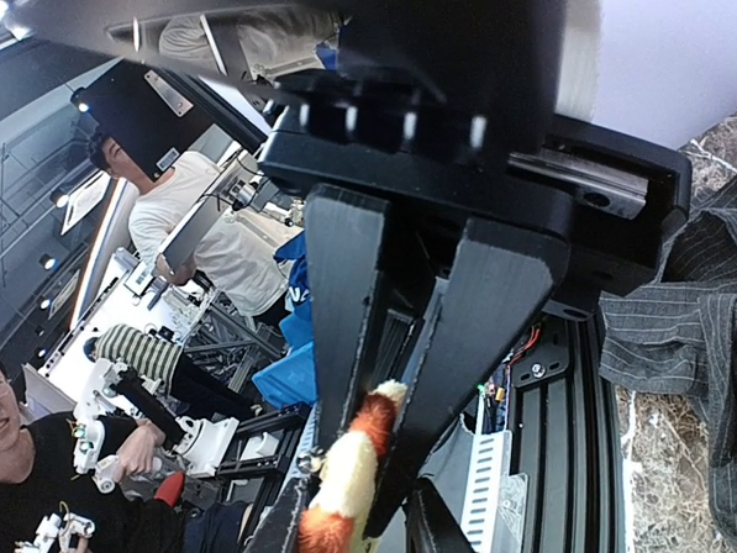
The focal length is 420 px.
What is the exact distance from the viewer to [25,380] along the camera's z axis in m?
2.33

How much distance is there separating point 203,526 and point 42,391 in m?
2.57

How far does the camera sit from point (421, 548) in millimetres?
68

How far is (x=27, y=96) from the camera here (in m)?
2.17

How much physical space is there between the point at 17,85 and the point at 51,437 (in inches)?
108.27

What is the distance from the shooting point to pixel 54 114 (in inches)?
125.77

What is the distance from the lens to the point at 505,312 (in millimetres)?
74

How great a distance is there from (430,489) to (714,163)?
20.25 inches

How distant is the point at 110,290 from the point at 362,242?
12.008ft

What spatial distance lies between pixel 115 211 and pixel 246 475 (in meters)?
4.18

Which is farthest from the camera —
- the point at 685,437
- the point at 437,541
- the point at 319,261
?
the point at 685,437

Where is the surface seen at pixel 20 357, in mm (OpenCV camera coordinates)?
(-3942, 923, 3606)

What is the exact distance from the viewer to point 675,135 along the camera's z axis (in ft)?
1.46

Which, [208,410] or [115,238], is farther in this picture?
[115,238]

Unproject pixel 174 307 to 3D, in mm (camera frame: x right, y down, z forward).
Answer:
(-1541, 251, 3123)

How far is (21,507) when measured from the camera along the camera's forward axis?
57.6 centimetres

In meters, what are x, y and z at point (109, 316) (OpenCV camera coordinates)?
(-2.115, 0.329, 3.001)

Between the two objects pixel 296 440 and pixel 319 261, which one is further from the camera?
pixel 296 440

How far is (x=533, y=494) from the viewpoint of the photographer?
317 mm

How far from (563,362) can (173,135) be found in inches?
29.49

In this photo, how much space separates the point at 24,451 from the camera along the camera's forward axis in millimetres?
639

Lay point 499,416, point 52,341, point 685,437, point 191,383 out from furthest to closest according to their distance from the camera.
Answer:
1. point 52,341
2. point 191,383
3. point 499,416
4. point 685,437

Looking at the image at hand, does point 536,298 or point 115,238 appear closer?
point 536,298
